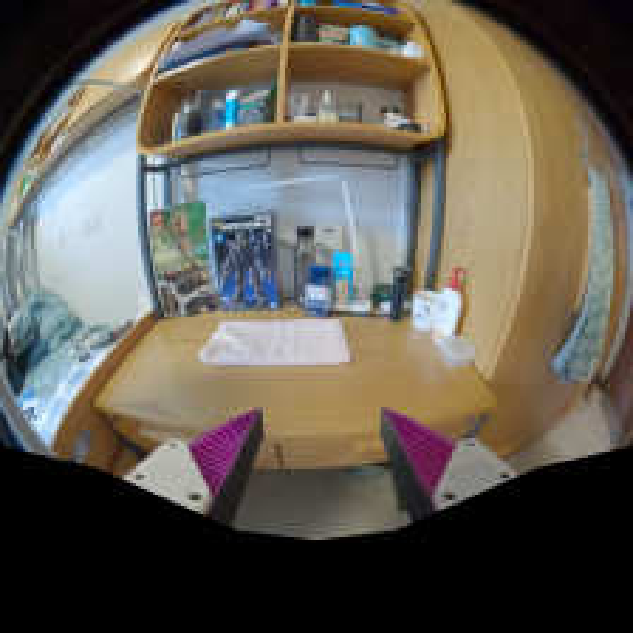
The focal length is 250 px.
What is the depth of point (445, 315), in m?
0.563
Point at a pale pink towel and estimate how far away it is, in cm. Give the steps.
Pixel: (278, 343)
Edge pixels: (207, 343), (346, 343)
Span in the image = 346 - 207 = 139 px
True span ~ 35.1 cm
Distance = focal length * true span / span in the image = 250 * 35.1 / 139 = 63.1 cm
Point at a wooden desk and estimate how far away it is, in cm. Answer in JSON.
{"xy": [199, 388], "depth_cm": 46.2}
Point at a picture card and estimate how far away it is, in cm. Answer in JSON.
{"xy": [182, 255], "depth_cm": 68.4}
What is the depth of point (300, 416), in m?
0.412
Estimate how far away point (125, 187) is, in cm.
69.8
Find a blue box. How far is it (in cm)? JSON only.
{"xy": [244, 261], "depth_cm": 70.7}
